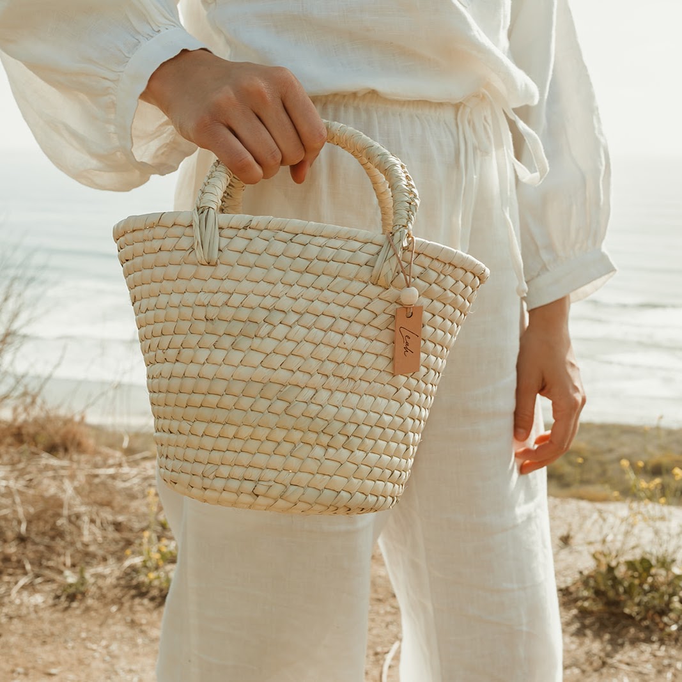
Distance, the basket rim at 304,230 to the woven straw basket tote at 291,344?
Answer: 83 mm
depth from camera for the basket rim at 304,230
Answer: 907 mm
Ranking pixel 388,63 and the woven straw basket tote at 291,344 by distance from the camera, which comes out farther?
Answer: pixel 388,63
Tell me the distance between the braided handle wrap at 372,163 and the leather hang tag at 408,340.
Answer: 143 mm
